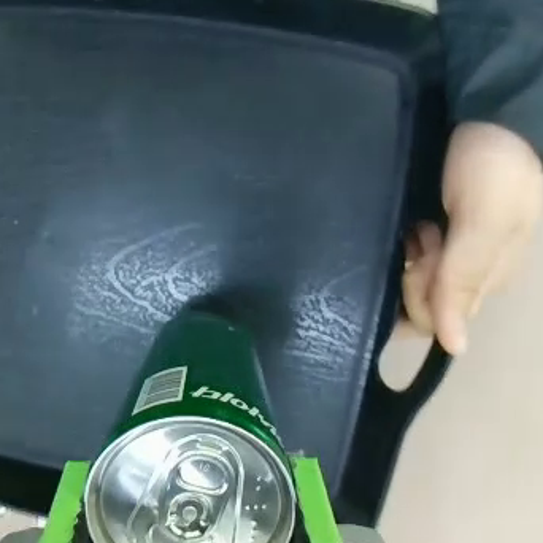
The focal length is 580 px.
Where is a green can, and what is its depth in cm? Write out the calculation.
Position in the image: (191, 489)
Opposite edges: (119, 420), (295, 508)
Size in the image = √((295 - 119)² + (508 - 420)²) = 197 px
True size ≈ 4.2 cm
Distance from the camera = focal length · true size / size in the image = 580 · 4.2 / 197 = 12.4 cm
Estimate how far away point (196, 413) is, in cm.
11.9
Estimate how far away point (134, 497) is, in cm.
11.5
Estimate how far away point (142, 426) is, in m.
0.115
